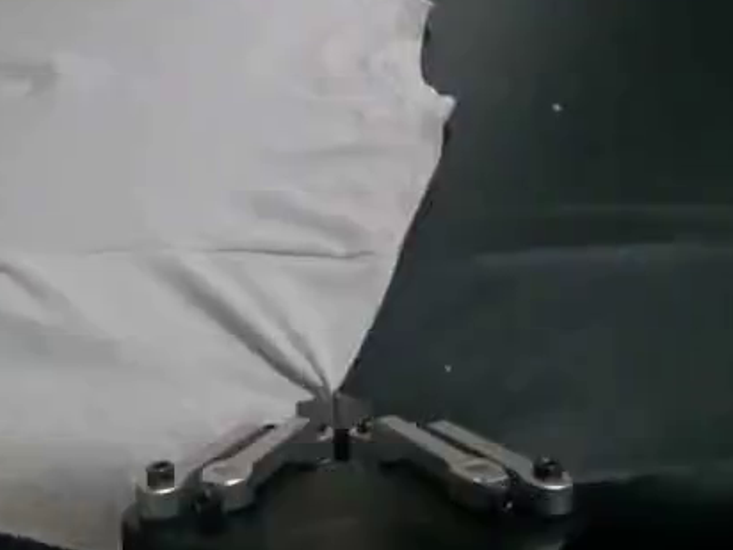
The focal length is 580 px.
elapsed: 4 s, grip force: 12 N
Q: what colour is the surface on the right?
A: very dark, blackish green
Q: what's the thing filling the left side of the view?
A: a piece of fabric, likely a garment
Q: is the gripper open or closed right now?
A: It's closed, with the jaw tips pinched together.
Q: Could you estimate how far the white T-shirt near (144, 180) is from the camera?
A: approximately 33.0 cm
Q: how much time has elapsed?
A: 4 s
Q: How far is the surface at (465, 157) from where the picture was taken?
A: approximately 36.0 cm
